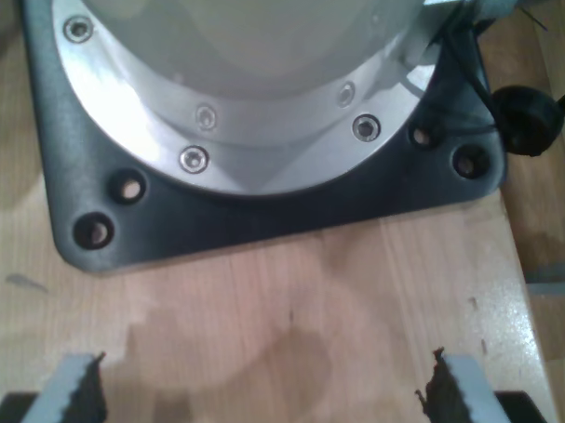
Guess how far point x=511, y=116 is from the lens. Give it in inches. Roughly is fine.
7in
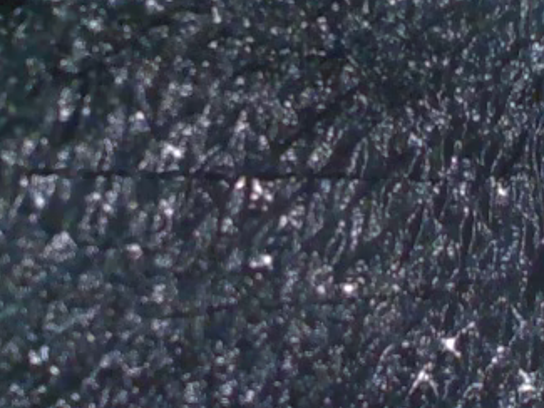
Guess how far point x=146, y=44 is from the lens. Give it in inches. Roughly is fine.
8in
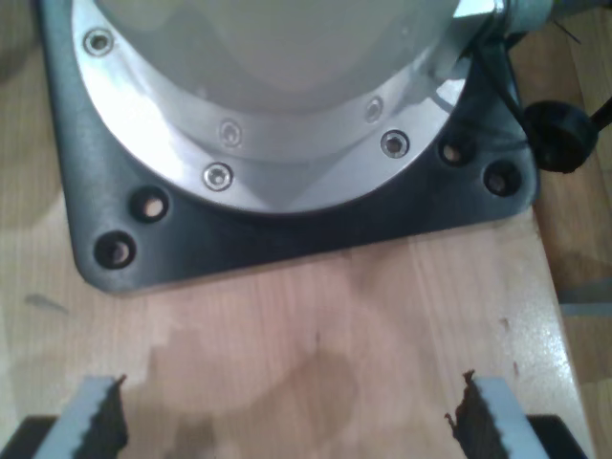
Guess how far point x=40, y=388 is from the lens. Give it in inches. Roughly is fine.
7in
